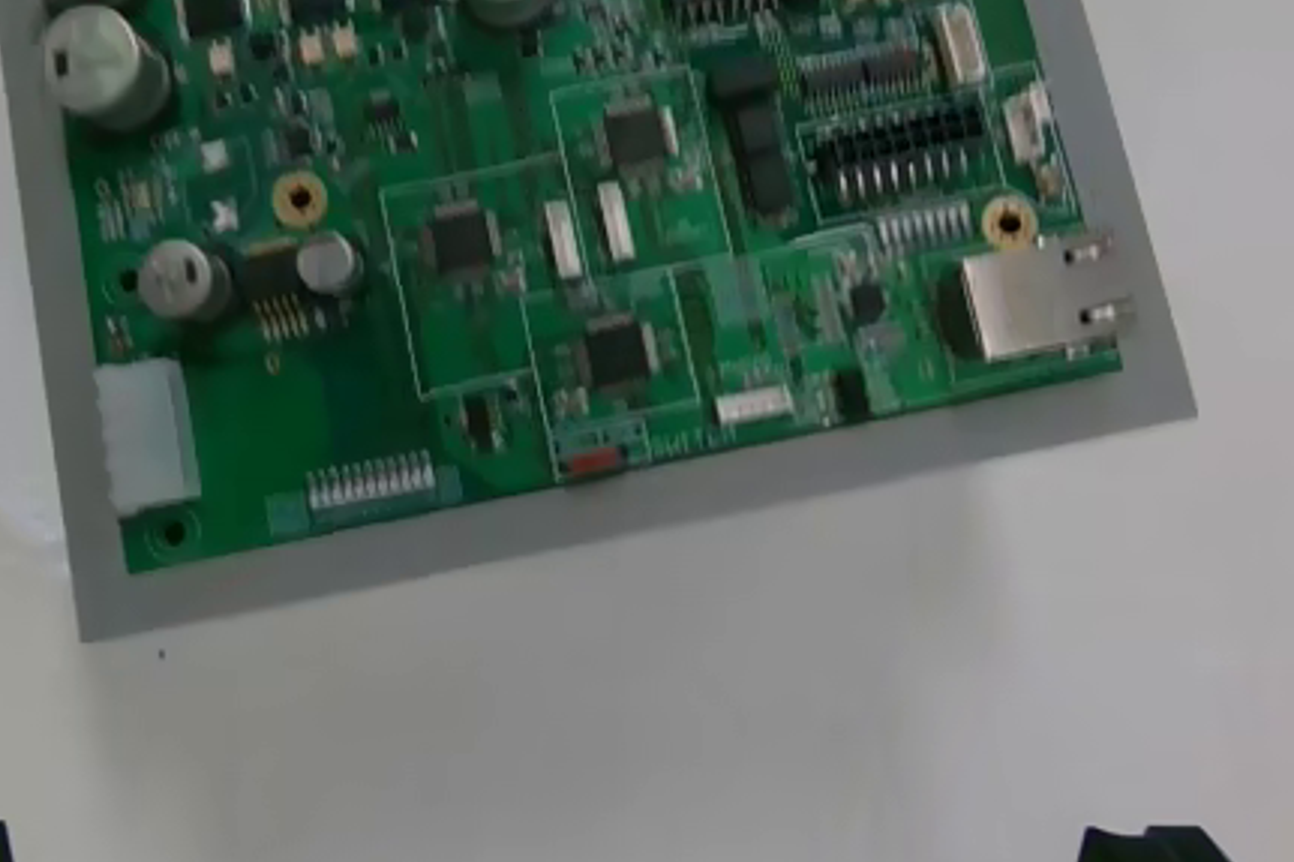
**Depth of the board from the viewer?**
8.0 in

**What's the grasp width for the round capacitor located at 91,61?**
0.9 in

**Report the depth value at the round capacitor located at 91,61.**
7.8 in

